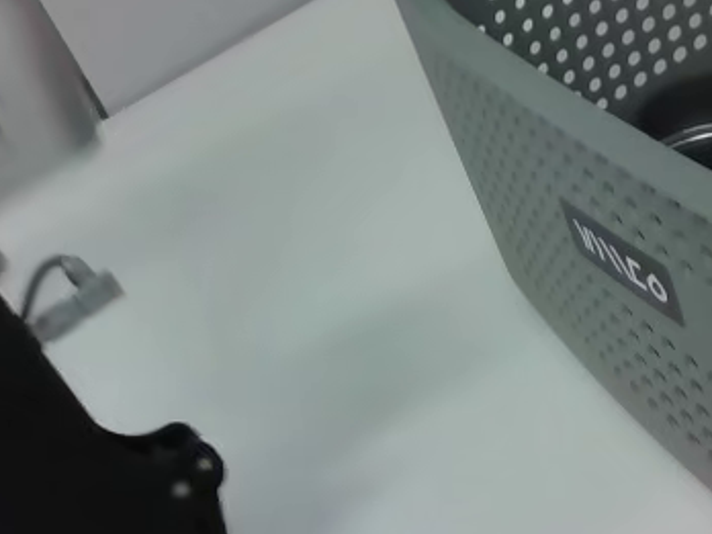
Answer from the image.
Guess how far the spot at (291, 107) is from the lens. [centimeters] 71.1 centimeters, roughly.
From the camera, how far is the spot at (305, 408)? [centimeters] The depth is 51.1 centimeters.
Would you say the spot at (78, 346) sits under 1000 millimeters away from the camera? yes
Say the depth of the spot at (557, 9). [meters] Somewhere near 0.522 meters.
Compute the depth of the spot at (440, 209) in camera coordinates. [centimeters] It's roughly 57.9 centimeters from the lens.
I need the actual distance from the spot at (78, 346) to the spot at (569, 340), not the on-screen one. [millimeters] ~267 millimeters
